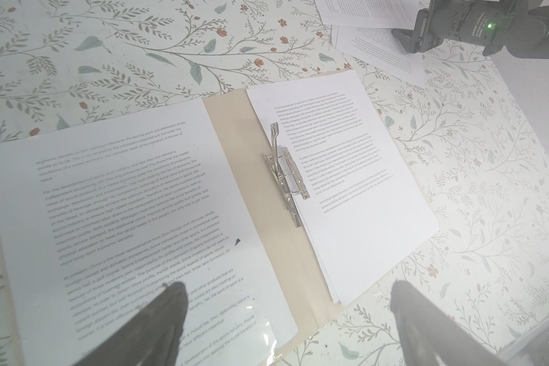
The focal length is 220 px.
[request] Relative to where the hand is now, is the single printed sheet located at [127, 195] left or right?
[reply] left
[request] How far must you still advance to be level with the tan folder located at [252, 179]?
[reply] 18.6 centimeters
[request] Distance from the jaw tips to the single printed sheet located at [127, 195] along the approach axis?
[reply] 14.1 centimeters
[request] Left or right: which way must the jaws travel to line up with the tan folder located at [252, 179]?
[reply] left
